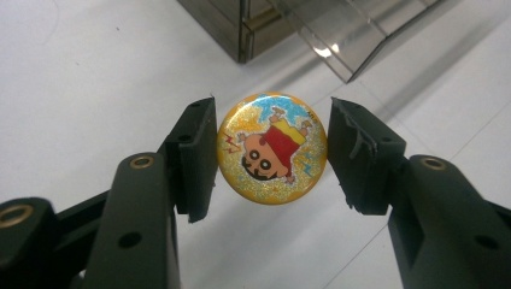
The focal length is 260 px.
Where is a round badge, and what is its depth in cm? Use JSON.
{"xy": [271, 136], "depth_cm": 9.2}
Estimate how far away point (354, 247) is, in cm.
16.0
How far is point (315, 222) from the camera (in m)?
0.163
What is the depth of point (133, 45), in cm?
20.3
